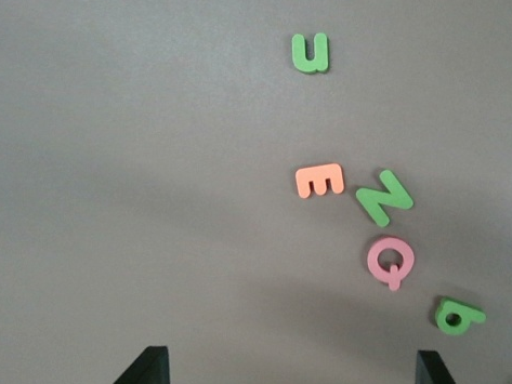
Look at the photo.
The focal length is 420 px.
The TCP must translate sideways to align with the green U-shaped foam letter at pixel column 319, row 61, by 1 cm to the right.
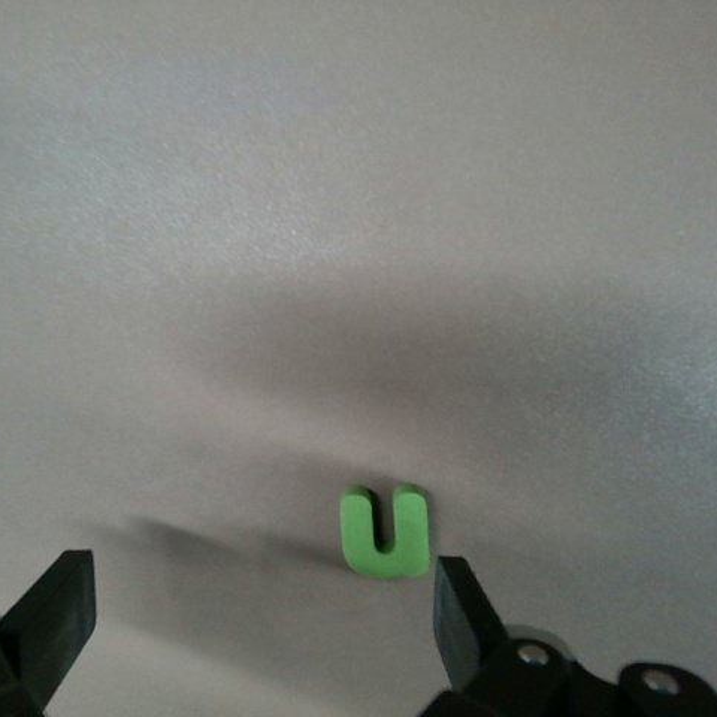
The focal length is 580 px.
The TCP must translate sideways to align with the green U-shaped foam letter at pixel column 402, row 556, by 4 cm to the right.
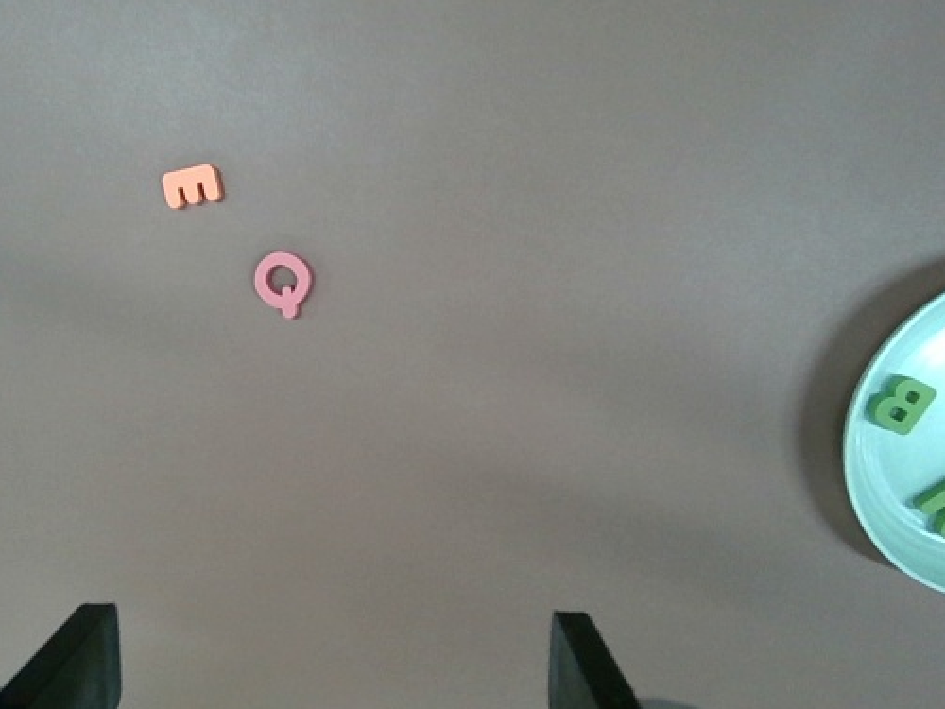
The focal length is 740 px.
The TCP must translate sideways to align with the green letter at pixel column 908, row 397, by 31 cm to the right.
